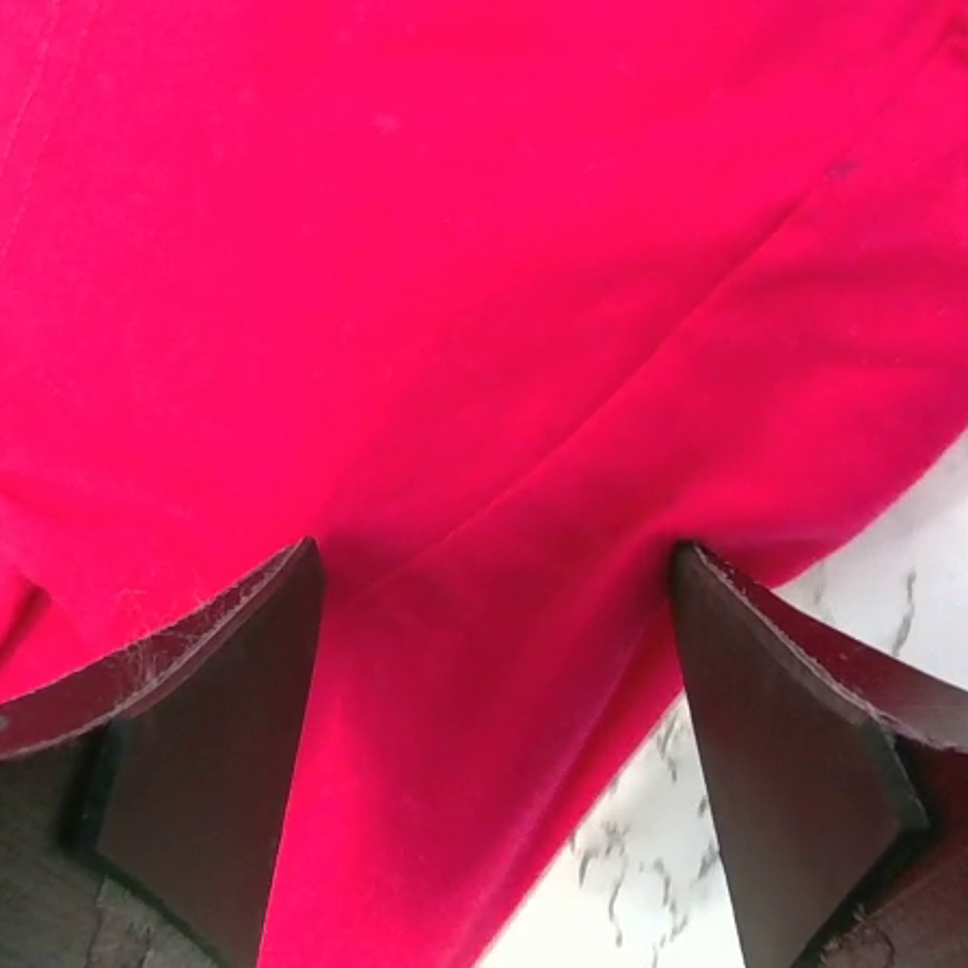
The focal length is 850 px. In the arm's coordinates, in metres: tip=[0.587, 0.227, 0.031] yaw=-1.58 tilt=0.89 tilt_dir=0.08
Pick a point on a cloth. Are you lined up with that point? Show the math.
Cloth: pixel (502, 264)
Spot straight below the gripper: (497, 566)
Gap right in the picture ≈ 0.003 m
Gap up in the picture ≈ 0.053 m
Picture right, in the arm's axes = (cos(yaw), sin(yaw)) = (cos(-1.58), sin(-1.58)) = (-0.009, -1.000)
Picture up, in the arm's axes = (-sin(yaw), cos(yaw)) = (1.000, -0.009)
Move = gap right × picture right + gap up × picture up = 0.003 × (-0.009, -1.000) + 0.053 × (1.000, -0.009) = (0.053, -0.003) m
New position = tip + move = (0.587, 0.227) + (0.053, -0.003) = (0.640, 0.224) m
Distance to move = √(0.053² + (-0.003)²) = 0.053 m
Lined up (within 0.02 m)? 0.053 ≥ 0.02, so no
